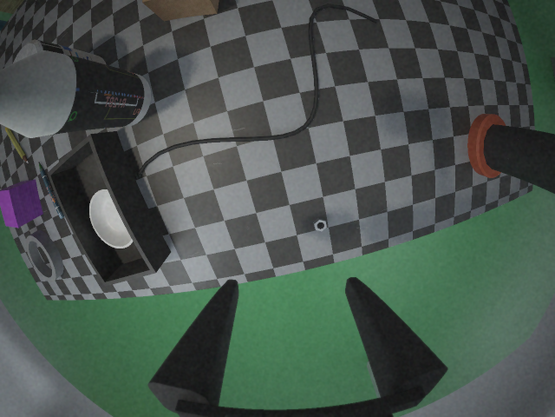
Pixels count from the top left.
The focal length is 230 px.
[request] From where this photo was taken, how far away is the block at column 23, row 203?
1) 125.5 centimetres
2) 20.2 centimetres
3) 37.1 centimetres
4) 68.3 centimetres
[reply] 2) 20.2 centimetres
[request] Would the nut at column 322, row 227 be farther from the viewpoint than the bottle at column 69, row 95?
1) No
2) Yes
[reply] 2) Yes
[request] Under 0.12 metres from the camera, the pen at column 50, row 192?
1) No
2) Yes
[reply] 1) No
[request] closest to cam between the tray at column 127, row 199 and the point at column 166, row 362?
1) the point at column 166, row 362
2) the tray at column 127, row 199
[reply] 1) the point at column 166, row 362
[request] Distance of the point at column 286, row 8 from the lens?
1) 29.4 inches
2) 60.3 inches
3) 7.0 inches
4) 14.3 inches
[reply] 3) 7.0 inches
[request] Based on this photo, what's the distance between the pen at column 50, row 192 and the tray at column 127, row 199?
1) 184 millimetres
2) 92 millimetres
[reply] 1) 184 millimetres
